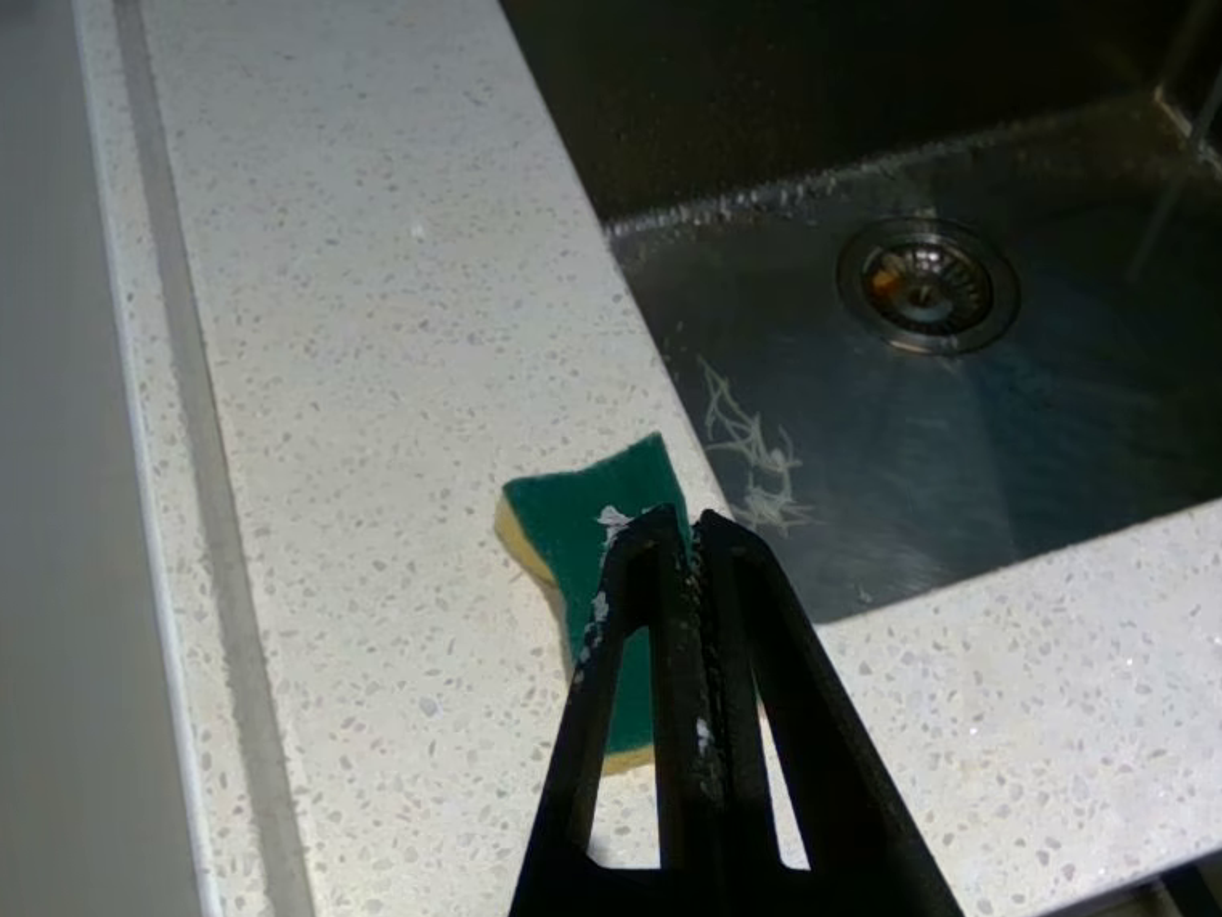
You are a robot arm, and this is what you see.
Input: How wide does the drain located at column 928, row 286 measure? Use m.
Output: 0.110 m
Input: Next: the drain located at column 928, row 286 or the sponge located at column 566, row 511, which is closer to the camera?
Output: the sponge
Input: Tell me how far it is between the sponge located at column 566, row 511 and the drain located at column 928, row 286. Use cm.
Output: 43.8 cm
